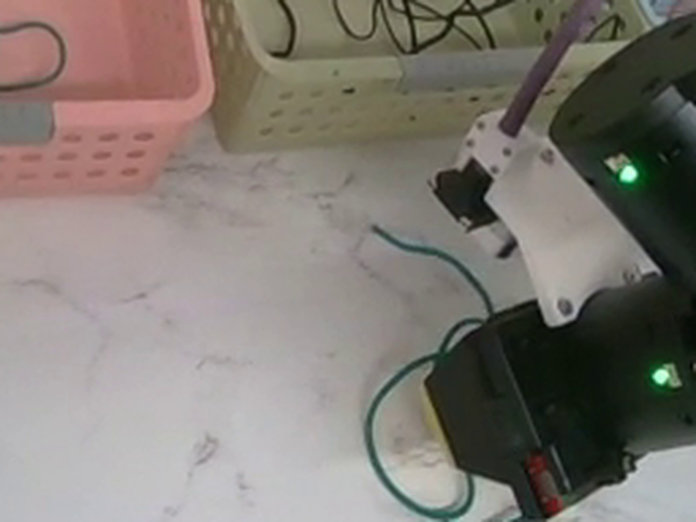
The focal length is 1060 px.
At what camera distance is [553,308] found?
37.7cm

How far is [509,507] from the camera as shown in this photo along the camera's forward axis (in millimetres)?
468

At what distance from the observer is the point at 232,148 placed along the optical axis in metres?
0.497

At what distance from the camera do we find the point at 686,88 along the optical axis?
0.919 feet

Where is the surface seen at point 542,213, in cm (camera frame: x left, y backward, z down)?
(-6.6, -37.4, -1.7)

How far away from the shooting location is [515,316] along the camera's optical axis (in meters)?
0.387

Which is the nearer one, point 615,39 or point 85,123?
point 85,123

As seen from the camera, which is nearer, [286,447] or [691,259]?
[691,259]

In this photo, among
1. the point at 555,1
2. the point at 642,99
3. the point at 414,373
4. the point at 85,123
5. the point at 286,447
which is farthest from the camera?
the point at 555,1

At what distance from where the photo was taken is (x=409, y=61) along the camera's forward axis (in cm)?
45.2

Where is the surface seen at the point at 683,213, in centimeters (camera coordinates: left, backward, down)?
(-8.9, -29.5, -1.4)

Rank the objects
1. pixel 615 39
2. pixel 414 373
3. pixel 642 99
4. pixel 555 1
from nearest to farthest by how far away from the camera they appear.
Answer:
pixel 642 99, pixel 414 373, pixel 615 39, pixel 555 1

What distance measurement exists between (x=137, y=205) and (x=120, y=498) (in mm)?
130

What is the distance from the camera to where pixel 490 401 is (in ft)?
1.252

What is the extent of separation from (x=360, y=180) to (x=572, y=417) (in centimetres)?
18.5

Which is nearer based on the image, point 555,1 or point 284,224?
point 284,224

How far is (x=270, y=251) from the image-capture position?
0.485 m

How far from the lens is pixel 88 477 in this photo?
412mm

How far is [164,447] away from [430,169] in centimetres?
20.0

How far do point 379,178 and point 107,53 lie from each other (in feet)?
0.479

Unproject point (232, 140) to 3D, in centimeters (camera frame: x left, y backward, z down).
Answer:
(5.4, -48.9, -5.7)

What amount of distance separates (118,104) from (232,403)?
0.440 feet

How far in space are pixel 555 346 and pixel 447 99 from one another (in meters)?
0.164
